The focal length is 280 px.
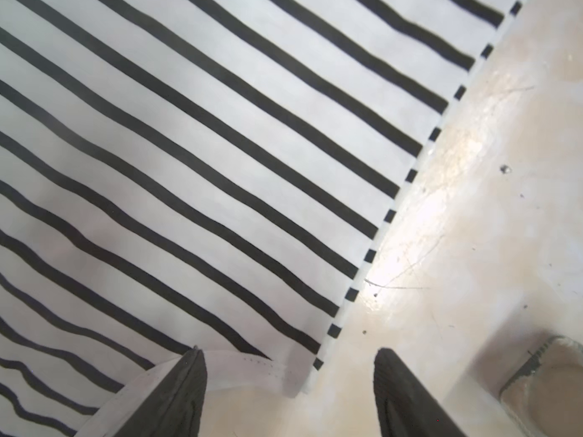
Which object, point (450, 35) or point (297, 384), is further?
point (297, 384)

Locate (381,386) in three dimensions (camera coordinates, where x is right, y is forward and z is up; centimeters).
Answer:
(2.8, 9.0, -4.9)

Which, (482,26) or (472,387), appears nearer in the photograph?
(482,26)

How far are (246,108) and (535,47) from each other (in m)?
0.122

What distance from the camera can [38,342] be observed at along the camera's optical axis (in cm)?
13.6

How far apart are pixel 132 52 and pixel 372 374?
0.174 meters

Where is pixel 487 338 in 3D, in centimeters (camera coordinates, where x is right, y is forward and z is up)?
(9.1, 13.5, -5.2)

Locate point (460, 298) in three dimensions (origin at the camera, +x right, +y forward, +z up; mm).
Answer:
(77, 132, -34)

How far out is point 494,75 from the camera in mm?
118

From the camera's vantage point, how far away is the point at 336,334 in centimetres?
13.5

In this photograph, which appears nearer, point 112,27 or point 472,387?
point 112,27

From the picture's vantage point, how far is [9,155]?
0.123 metres

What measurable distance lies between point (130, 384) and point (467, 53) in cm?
20.8

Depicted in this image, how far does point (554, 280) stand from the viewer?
13.1 centimetres

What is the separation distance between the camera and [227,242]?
12.9cm

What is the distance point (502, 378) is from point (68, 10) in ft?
0.817

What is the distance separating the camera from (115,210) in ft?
0.416

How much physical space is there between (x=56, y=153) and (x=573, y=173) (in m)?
0.228

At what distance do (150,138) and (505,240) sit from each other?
6.44 inches

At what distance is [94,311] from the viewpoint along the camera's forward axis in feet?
0.439

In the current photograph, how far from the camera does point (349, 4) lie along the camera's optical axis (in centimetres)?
11.4
